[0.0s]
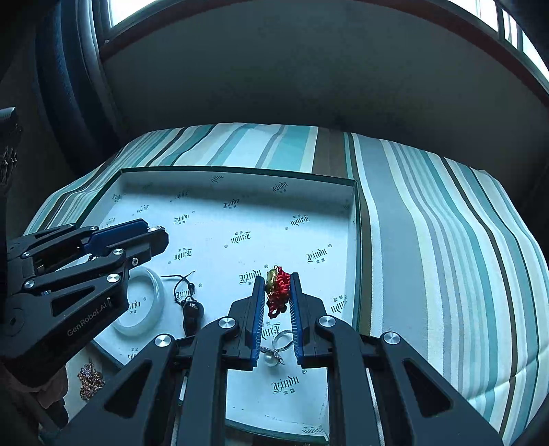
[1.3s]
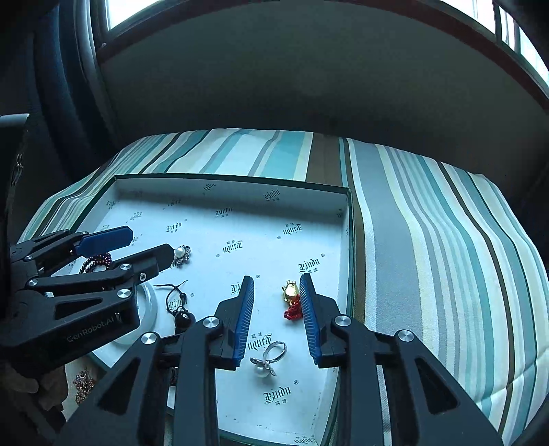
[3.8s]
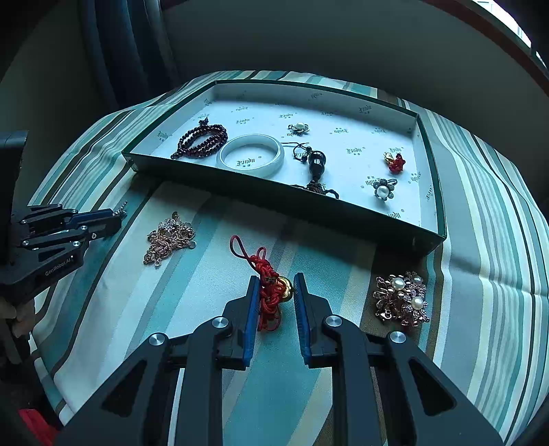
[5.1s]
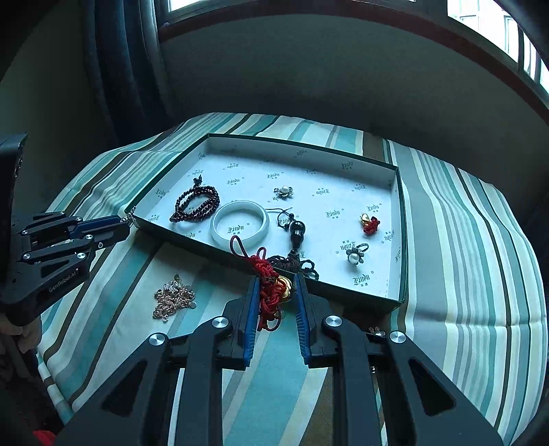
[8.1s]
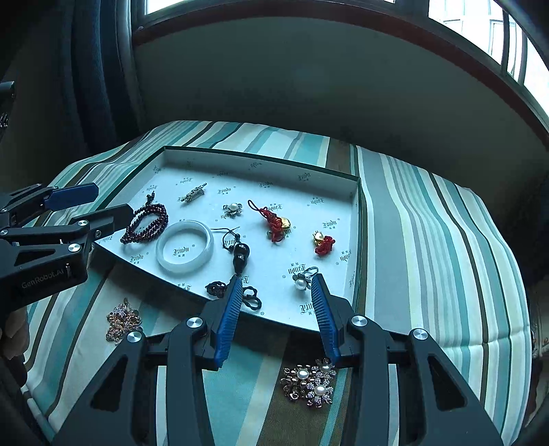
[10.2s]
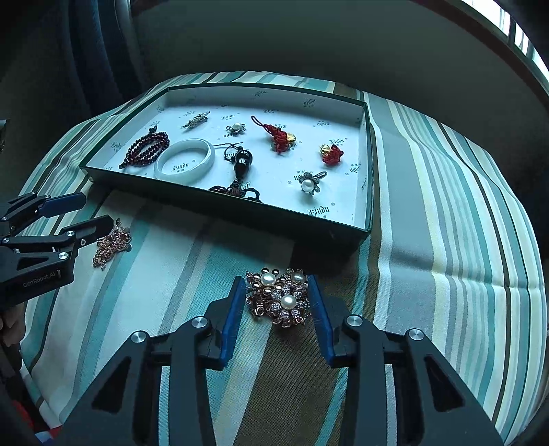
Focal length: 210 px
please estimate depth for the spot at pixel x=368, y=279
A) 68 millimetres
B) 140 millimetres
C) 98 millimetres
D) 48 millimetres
B)

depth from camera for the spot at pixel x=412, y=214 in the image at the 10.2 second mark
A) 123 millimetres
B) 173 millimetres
B)

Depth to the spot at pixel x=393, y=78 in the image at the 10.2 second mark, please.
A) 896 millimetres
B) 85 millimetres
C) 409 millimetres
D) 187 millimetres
C)

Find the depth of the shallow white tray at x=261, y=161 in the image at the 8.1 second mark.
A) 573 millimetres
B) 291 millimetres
B)

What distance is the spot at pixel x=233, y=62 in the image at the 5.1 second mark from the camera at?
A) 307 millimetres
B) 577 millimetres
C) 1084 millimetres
B)

